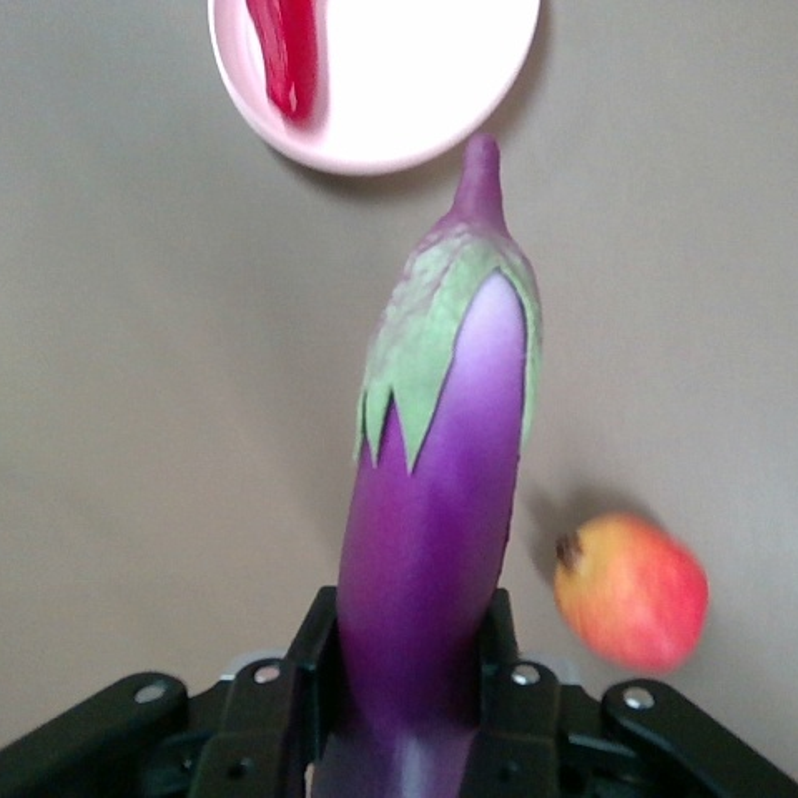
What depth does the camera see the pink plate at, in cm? About 37.9 cm
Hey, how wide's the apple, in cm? About 7.9 cm
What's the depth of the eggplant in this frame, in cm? About 11.8 cm
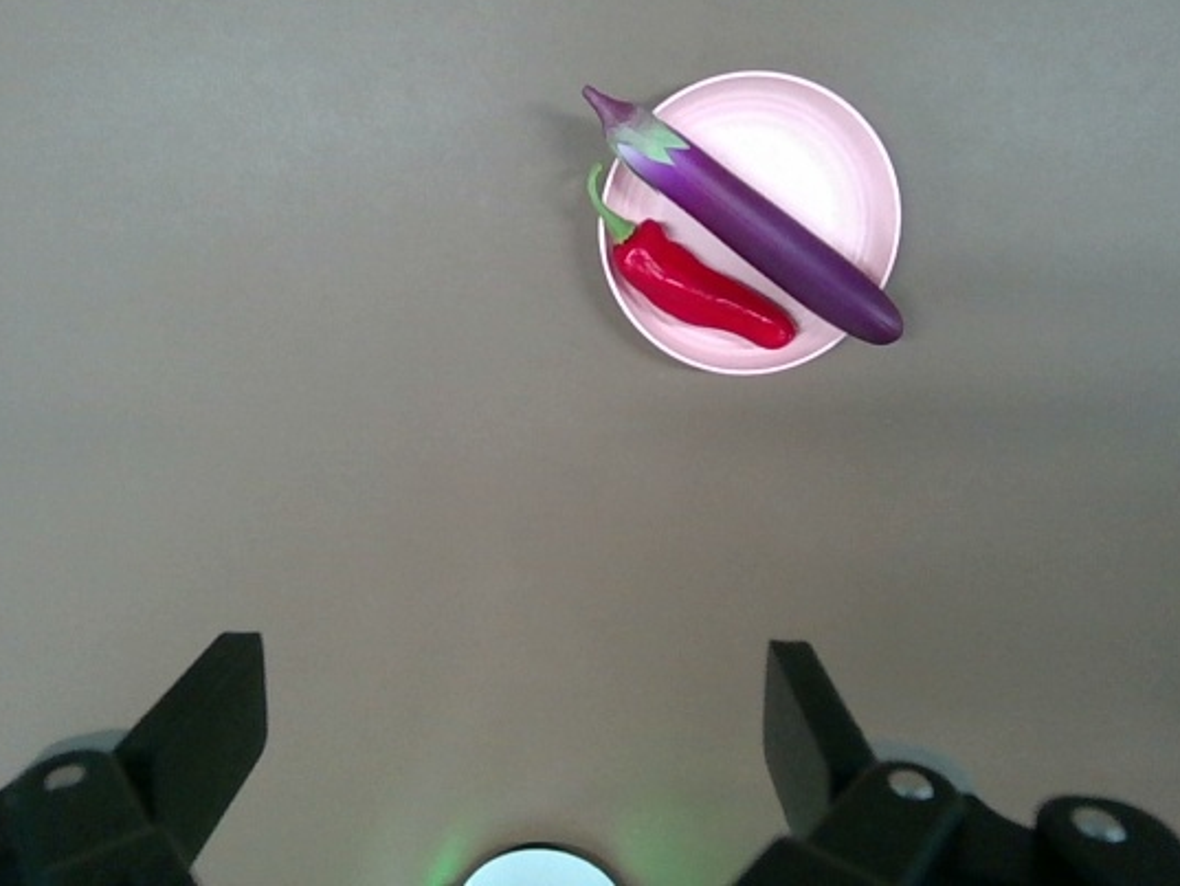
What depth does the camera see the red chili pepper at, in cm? About 55.9 cm
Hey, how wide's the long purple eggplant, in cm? About 3.8 cm
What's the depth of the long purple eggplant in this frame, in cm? About 53.0 cm
